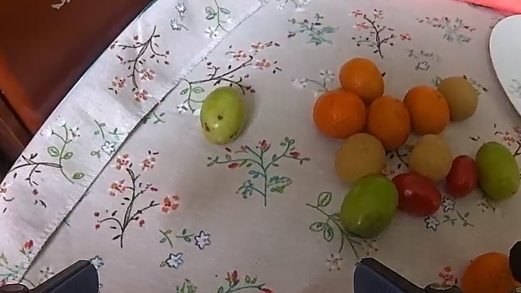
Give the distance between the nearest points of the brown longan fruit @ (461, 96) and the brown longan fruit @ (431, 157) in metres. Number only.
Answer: 0.035
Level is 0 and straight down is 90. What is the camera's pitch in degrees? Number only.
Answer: 55
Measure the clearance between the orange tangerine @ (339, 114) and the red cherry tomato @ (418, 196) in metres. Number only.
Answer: 0.034
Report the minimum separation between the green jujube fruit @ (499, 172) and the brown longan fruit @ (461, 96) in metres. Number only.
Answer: 0.031
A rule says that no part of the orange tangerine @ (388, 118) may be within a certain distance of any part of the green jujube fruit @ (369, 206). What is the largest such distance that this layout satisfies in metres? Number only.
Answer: 0.028
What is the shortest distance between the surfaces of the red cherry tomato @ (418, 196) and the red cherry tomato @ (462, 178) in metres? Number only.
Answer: 0.012
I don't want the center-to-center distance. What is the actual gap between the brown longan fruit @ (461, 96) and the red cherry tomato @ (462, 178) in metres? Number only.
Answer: 0.037
